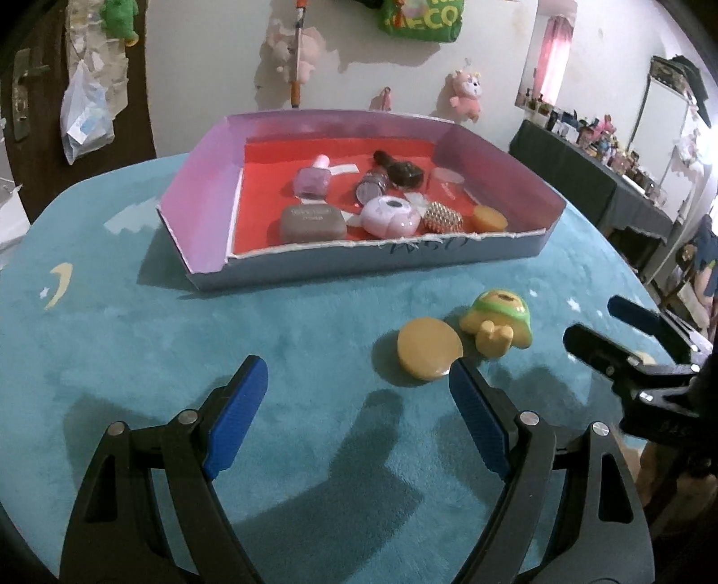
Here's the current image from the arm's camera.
Q: What's nearer the camera in this picture, the surface at (213, 294) or the surface at (558, 217)?
A: surface at (213, 294)
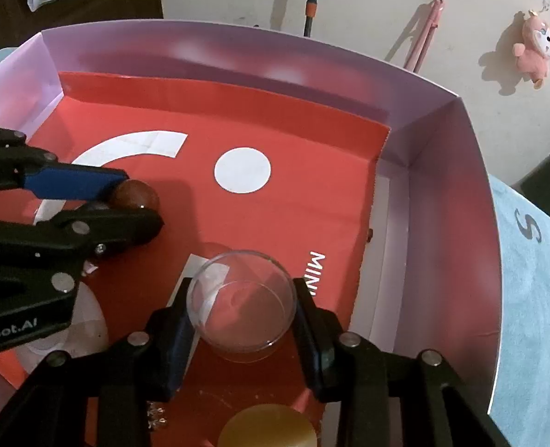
Q: What's nearer the camera in this picture, the surface at (345, 241) or the surface at (71, 10)?
A: surface at (345, 241)
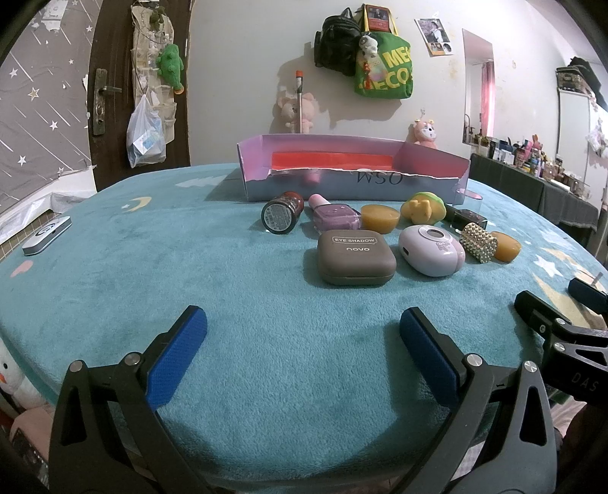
Q: What's nearer the camera in this picture, the surface at (281, 377) or the surface at (167, 252)?
A: surface at (281, 377)
